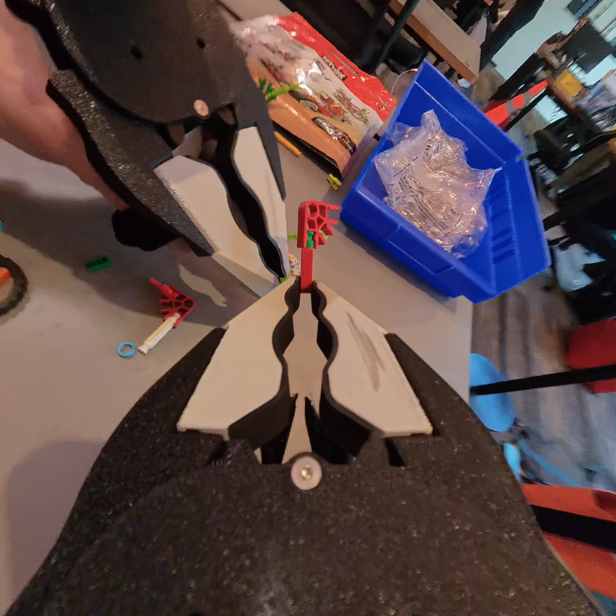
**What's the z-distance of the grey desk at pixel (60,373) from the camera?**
About 5.9 inches

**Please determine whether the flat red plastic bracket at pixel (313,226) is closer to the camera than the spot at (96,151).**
Nope

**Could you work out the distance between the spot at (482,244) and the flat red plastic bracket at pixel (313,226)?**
About 12.7 inches

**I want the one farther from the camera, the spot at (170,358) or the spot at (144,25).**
The spot at (170,358)

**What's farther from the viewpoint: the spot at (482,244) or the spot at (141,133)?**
The spot at (482,244)

